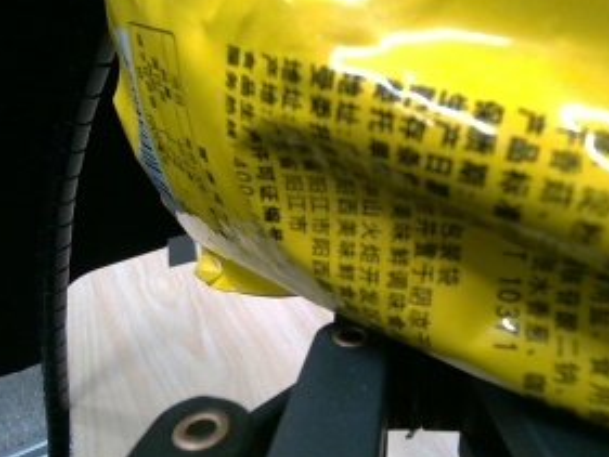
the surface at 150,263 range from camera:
39.0 centimetres
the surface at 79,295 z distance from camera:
36.3 centimetres
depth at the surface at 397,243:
5.9 centimetres
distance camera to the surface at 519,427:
5.8 centimetres
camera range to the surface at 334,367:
6.9 centimetres
